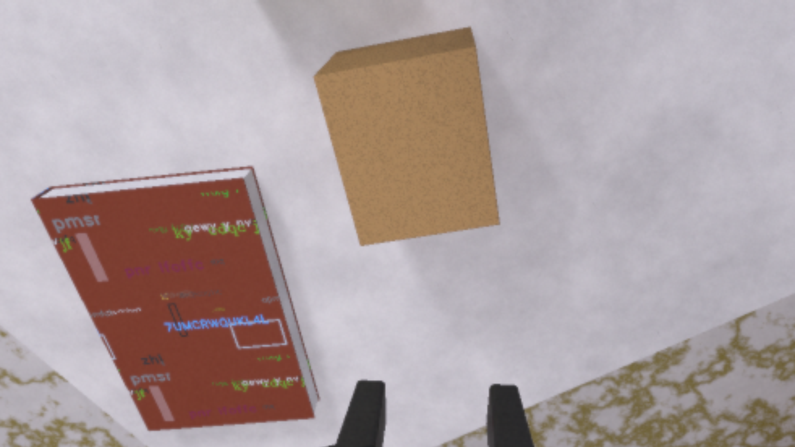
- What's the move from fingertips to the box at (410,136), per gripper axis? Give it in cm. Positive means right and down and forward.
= -2.2, +0.0, +24.3
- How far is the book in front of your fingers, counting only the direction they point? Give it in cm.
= 30.4
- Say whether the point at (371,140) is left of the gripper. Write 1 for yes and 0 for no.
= 1
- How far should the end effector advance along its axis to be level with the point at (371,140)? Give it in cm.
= 24.3
